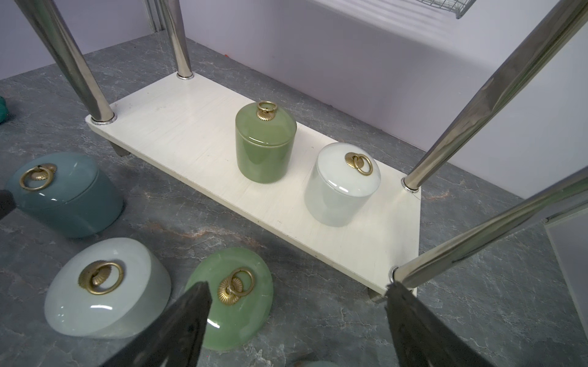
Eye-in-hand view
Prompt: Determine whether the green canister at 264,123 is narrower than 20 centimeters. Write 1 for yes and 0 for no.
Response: 1

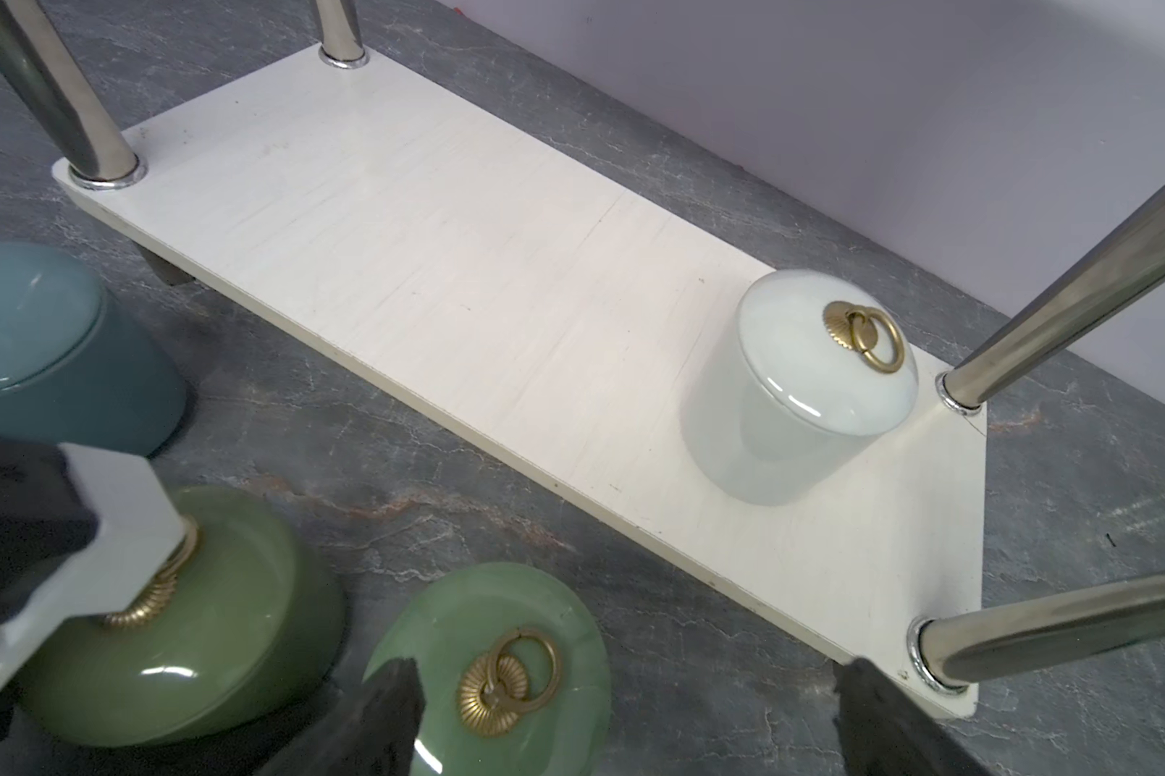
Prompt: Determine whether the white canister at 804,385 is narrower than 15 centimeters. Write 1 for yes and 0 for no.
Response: 1

